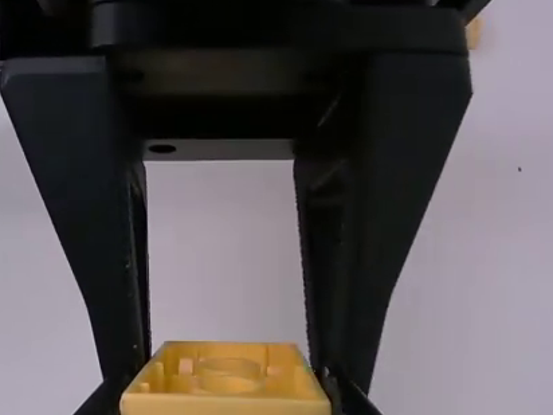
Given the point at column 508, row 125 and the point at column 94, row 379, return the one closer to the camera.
point at column 94, row 379
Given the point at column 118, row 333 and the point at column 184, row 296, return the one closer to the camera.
point at column 118, row 333
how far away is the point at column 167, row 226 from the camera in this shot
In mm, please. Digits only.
361
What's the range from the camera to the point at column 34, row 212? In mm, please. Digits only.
368
